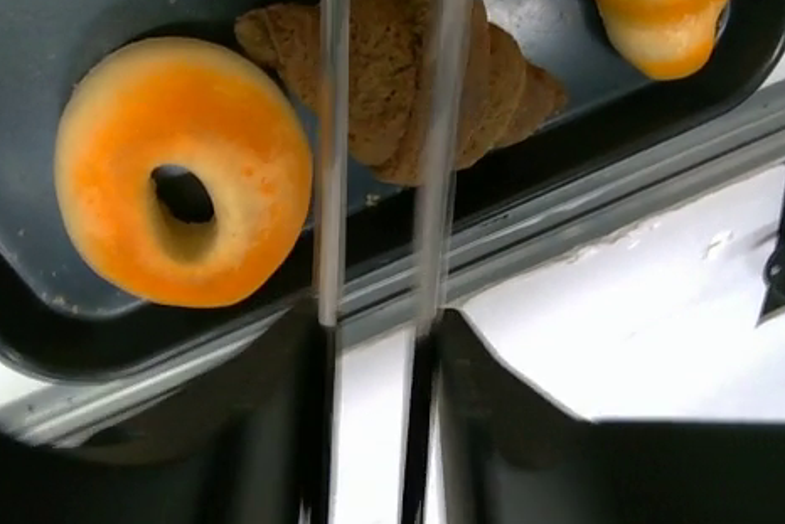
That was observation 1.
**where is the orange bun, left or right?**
left

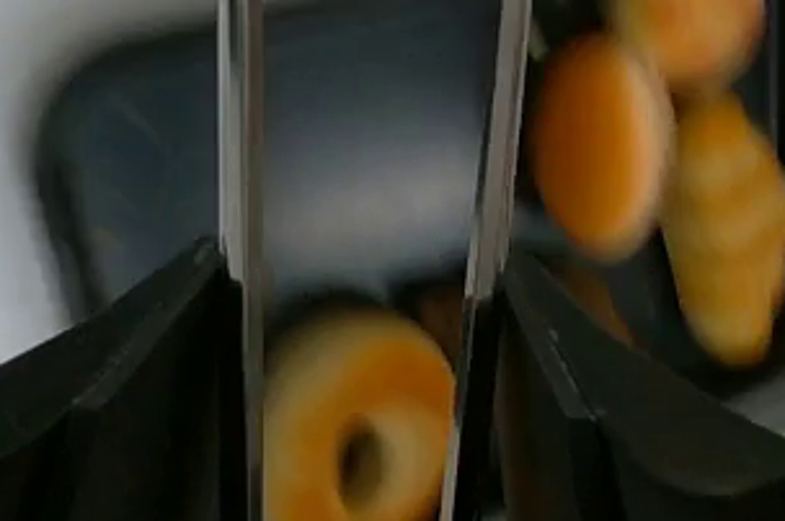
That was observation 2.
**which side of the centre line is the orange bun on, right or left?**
right

